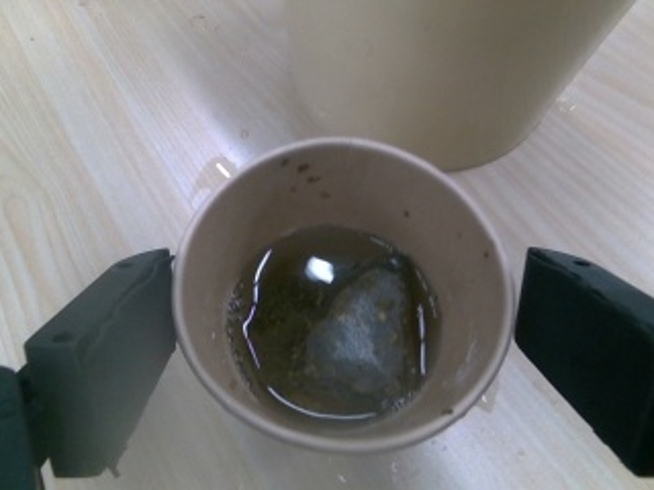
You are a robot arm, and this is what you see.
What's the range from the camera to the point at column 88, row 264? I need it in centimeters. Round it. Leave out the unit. 18
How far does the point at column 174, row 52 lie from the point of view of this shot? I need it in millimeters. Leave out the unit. 239
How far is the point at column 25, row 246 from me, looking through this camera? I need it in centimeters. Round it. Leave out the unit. 18
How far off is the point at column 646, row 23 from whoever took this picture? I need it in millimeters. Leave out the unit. 268
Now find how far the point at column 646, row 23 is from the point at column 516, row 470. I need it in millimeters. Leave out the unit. 266
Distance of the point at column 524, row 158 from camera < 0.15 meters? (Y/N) N
